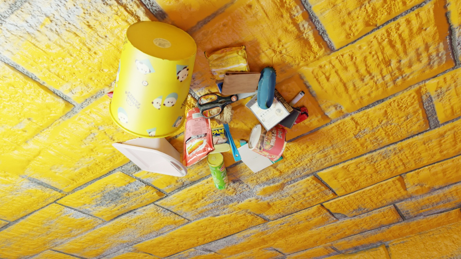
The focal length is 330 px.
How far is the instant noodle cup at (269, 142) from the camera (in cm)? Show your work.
Edges: (248, 142), (286, 142)
Real size across the line of sight ≈ 14.7 cm
Apparent size = 286 - 248 = 38 px
Depth = focal length · real size / apparent size = 330 · 14.7 / 38 = 127.7 cm
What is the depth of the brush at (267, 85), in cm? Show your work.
Edges: (268, 66), (263, 109)
Real size across the line of sight ≈ 14.0 cm
Apparent size = √((268 - 263)² + (109 - 66)²) = 43 px
Depth = focal length · real size / apparent size = 330 · 14.0 / 43 = 107.4 cm
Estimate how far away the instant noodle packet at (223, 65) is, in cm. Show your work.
Edges: (209, 66), (247, 59)
Real size across the line of sight ≈ 11.8 cm
Apparent size = √((247 - 209)² + (66 - 59)²) = 39 px
Depth = focal length · real size / apparent size = 330 · 11.8 / 39 = 99.8 cm
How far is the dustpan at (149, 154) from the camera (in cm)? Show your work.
Edges: (112, 145), (180, 156)
Real size across the line of sight ≈ 27.2 cm
Apparent size = √((180 - 112)² + (156 - 145)²) = 69 px
Depth = focal length · real size / apparent size = 330 · 27.2 / 69 = 130.1 cm
